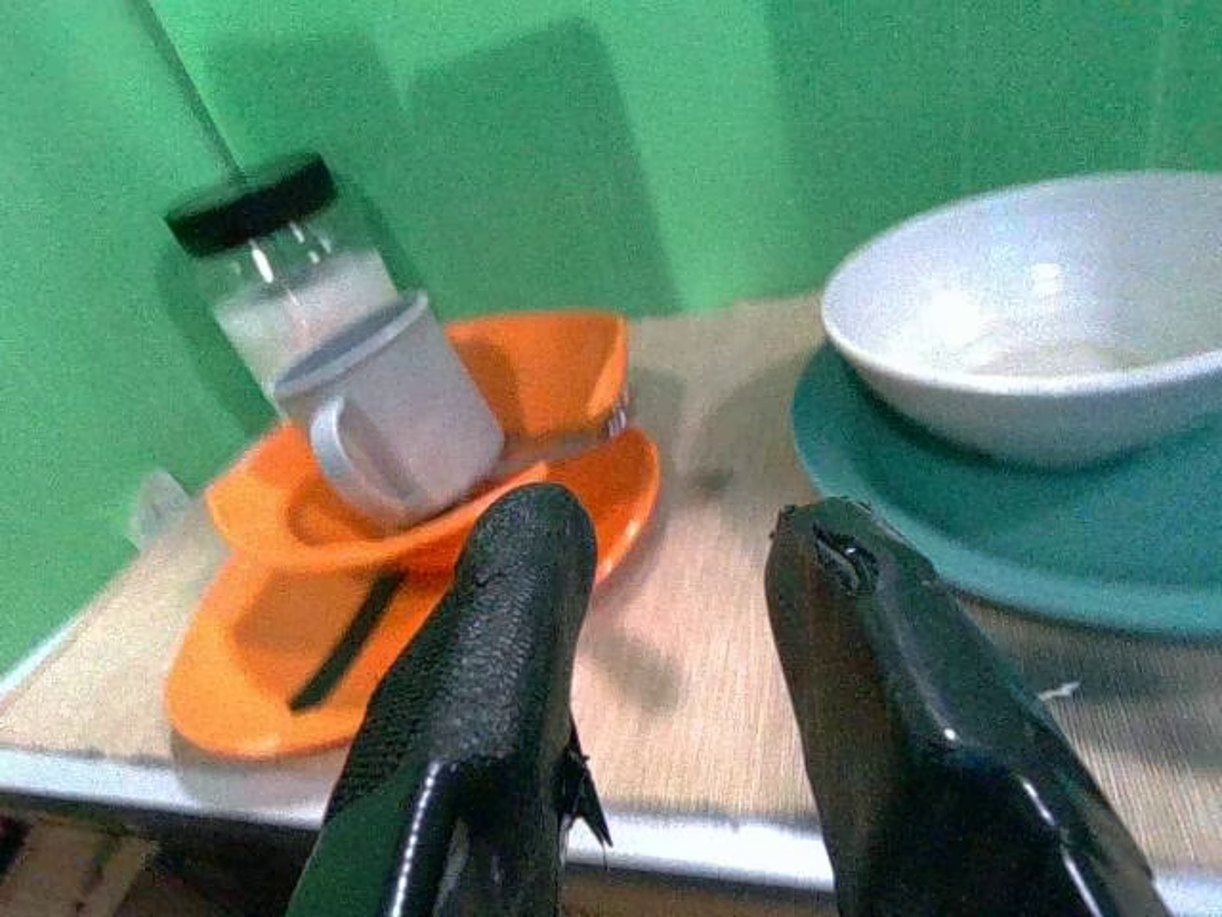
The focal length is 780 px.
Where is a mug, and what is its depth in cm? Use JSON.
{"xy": [405, 434], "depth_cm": 31.2}
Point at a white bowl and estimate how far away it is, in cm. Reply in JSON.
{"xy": [1037, 323], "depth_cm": 31.4}
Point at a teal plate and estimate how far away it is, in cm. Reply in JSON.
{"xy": [1104, 545], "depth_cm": 23.8}
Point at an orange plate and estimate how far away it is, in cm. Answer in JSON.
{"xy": [264, 629], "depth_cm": 33.1}
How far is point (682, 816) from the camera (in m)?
0.222
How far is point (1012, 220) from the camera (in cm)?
31.7
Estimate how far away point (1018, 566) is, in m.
0.240
